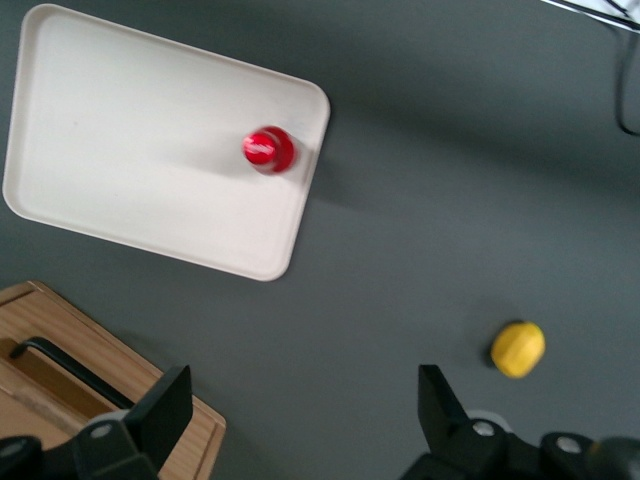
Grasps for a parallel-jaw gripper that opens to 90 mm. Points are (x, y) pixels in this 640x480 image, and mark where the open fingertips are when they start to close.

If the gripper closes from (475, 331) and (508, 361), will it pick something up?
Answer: No

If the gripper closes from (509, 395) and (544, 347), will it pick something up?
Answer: No

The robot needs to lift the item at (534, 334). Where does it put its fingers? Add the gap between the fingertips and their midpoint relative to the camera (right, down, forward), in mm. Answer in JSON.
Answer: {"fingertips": [[493, 367], [538, 324]], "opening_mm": 90, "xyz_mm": [278, 154, 557]}

